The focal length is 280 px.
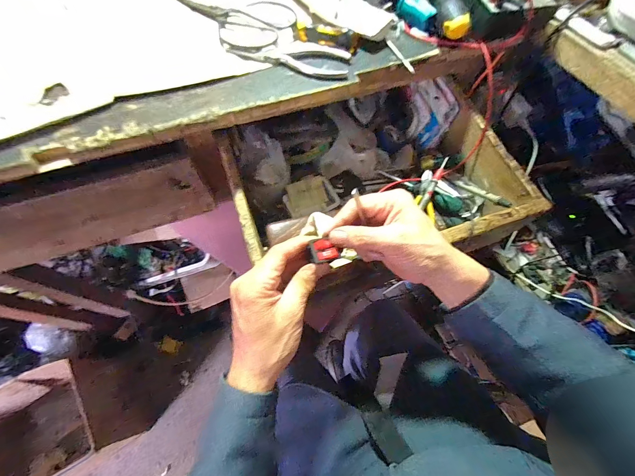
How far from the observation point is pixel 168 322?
0.932 metres

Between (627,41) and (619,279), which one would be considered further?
(619,279)

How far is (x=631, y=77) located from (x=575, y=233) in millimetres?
386

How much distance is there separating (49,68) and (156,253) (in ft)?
1.699

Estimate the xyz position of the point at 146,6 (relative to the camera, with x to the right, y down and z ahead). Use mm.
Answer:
(-240, -324, 392)

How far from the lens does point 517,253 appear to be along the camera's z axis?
0.657 metres

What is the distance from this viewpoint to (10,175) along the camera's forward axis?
288 mm

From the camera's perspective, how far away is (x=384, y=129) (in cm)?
49.0

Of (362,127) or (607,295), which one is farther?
(607,295)

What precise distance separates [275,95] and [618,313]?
75.2 centimetres

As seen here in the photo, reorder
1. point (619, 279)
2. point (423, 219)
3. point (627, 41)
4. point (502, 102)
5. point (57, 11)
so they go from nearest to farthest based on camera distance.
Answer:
point (423, 219), point (627, 41), point (57, 11), point (502, 102), point (619, 279)

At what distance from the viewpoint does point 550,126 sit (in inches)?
25.92

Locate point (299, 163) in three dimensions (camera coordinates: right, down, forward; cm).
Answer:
(-3.1, -13.0, 48.7)

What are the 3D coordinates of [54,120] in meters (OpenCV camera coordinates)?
(-0.285, -0.127, 0.302)

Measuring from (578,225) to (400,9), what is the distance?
23.49 inches

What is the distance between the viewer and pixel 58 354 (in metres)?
0.844

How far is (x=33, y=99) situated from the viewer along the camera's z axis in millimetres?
310

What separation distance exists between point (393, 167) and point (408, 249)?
26.7 centimetres

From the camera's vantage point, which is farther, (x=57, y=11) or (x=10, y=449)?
(x=10, y=449)

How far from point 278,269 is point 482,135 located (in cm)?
38.1

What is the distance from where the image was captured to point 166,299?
0.818m

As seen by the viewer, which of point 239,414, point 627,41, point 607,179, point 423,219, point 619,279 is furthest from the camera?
point 607,179

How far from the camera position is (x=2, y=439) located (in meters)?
0.711
